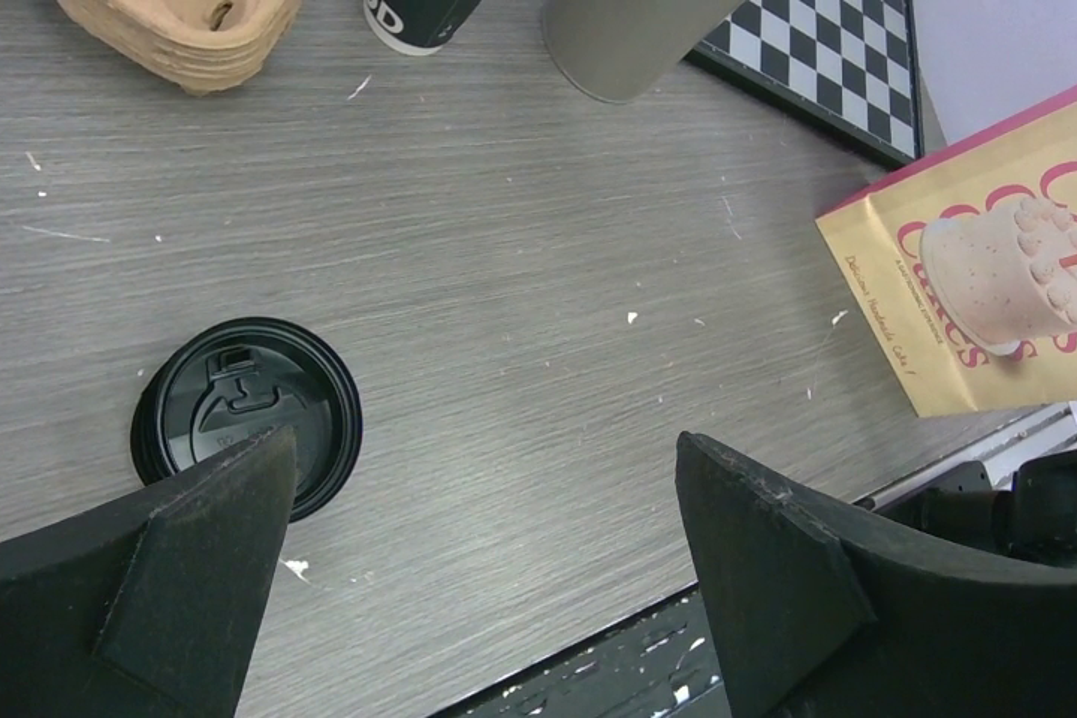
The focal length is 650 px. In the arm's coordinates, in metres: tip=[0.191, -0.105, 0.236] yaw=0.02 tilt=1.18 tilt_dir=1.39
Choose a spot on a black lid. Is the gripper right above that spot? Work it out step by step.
Black lid: at (255, 377)
Spot straight below the gripper: (328, 486)
Offset right in the image ~ -0.037 m
Offset up in the image ~ 0.047 m
Image right, in the arm's axes = (cos(yaw), sin(yaw)) = (cos(0.02), sin(0.02)) = (1.000, 0.020)
Image up, in the arm's axes = (-sin(yaw), cos(yaw)) = (-0.020, 1.000)
Move = offset right * image right + offset up * image up = -0.037 * (1.000, 0.020) + 0.047 * (-0.020, 1.000) = (-0.038, 0.046) m
Target = tip + move = (0.191, -0.105) + (-0.038, 0.046) = (0.153, -0.059) m
Length of the move = sqrt((-0.038)**2 + 0.046**2) = 0.060 m
Lined up (within 0.02 m)? 0.060 >= 0.02, so no
